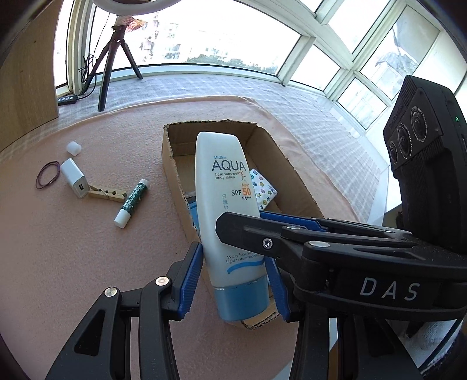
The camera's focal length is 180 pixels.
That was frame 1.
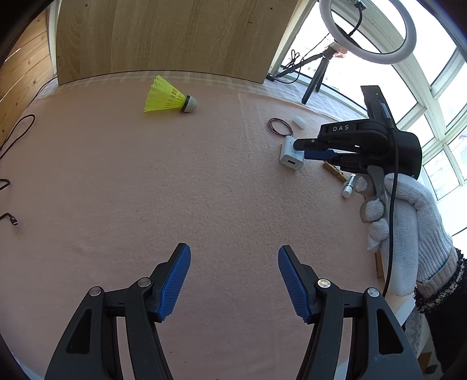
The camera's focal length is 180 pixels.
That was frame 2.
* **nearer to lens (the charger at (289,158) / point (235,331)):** point (235,331)
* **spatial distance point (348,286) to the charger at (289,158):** 21.8 cm
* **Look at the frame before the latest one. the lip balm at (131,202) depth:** 19.5 cm
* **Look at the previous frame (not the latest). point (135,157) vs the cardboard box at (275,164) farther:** the cardboard box at (275,164)
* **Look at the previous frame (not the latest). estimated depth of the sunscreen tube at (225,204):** 11.9 cm
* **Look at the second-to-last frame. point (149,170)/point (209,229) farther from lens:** point (149,170)
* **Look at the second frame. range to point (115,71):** 26.6 cm
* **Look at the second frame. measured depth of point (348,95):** 56.1 cm
